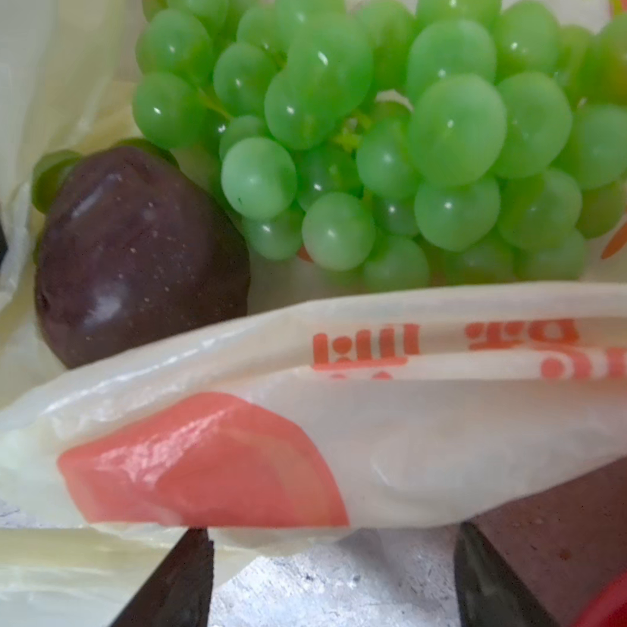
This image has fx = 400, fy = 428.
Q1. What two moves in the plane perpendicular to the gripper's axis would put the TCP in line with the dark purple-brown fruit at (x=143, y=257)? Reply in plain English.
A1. The sideways and vertical offset from the gripper's axis to the dark purple-brown fruit at (x=143, y=257) is 4.5 cm to the left and 5.7 cm up.

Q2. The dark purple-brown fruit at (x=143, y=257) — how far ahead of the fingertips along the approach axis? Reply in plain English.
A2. Measured along the approach axis, the fingertips are short of the dark purple-brown fruit at (x=143, y=257) by 2.6 cm.

